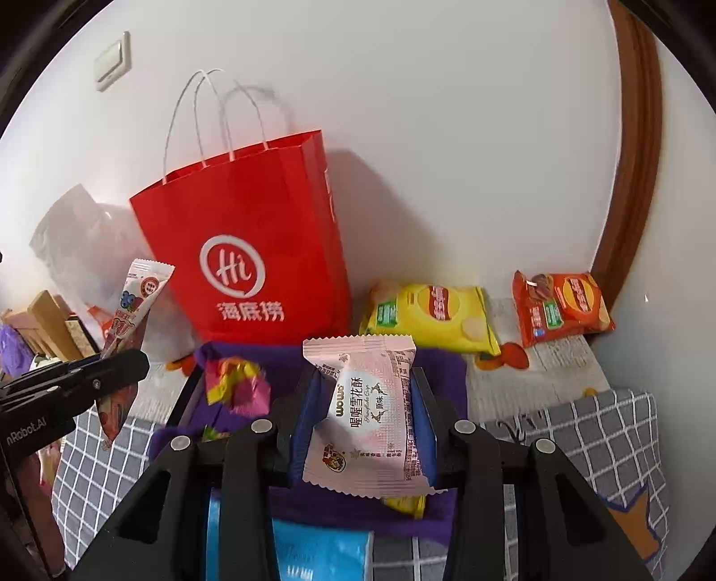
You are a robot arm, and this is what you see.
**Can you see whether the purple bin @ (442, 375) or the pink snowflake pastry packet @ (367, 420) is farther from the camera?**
The purple bin.

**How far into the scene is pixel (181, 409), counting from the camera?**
11.1 inches.

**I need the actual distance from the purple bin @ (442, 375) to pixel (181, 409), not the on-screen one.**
13.1 inches.

